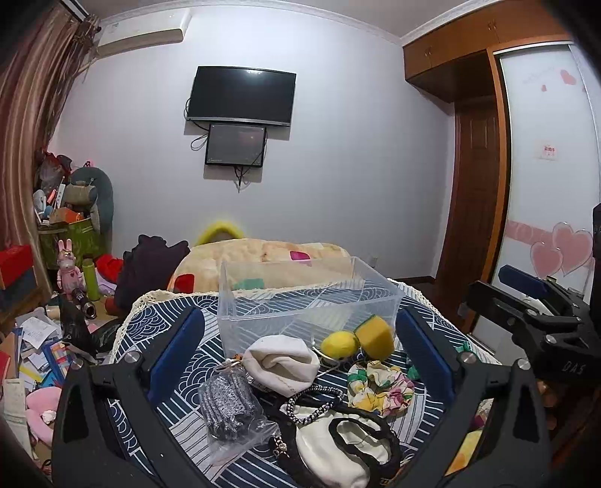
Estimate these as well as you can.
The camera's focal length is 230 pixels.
**Checking: how far is the point at column 284, row 334 from my camera right now?**
Approx. 26.2 centimetres

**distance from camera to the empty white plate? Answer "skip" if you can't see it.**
skip

**Where in the image can you see a floral scrunchie? Answer "skip" if you can't see it.**
column 379, row 389

**Locate a yellow ball with one point. Answer "skip" if you can't see it.**
column 338, row 345

**Estimate the real-world distance between the yellow sponge near column 376, row 338 and the point at column 271, row 350. Answer "skip" if you can't see it.**
Approx. 11.6 centimetres

**Which one is farther, camera-wise: the point at column 207, row 172 or the point at column 394, row 253?**
The point at column 394, row 253

